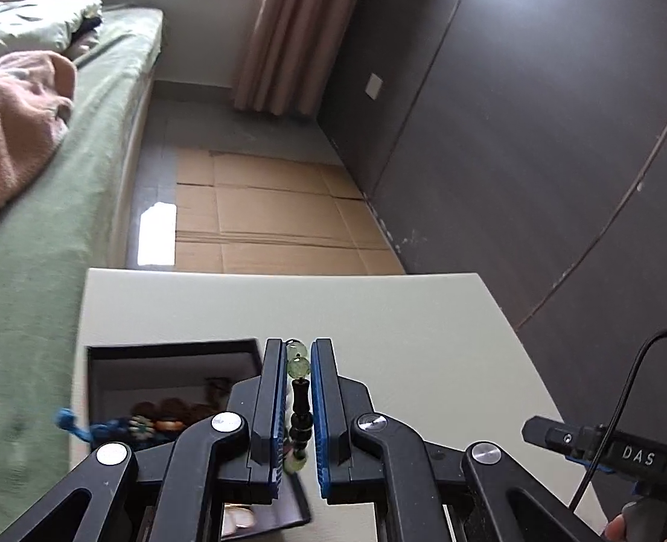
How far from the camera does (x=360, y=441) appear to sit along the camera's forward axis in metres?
0.076

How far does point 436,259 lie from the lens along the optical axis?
1.045 m

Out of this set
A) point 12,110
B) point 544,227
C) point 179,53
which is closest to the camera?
point 12,110

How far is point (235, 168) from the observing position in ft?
4.155

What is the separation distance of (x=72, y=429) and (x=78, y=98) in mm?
560

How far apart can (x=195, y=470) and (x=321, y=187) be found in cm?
134.8

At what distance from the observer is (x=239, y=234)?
1.038 metres

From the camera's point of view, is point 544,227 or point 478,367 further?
point 544,227

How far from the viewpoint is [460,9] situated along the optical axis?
2.856 feet

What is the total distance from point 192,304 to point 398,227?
0.990m

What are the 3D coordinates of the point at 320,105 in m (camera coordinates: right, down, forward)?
(-0.055, -0.833, 1.747)

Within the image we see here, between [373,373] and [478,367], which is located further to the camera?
[478,367]

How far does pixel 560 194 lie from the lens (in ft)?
2.232

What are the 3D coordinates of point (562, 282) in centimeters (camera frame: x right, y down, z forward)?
(48.7, 2.9, 68.1)

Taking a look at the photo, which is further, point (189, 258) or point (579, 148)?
point (189, 258)

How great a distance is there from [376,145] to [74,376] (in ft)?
4.203

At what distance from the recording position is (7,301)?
213mm

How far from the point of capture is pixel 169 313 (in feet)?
0.908

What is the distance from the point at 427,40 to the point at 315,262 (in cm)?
81.7

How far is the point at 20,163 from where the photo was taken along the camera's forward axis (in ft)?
0.933

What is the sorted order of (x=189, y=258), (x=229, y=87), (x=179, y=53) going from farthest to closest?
1. (x=229, y=87)
2. (x=179, y=53)
3. (x=189, y=258)

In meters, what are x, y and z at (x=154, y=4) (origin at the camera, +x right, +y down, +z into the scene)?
(-0.720, -1.116, 1.125)

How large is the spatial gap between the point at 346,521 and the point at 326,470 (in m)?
0.193
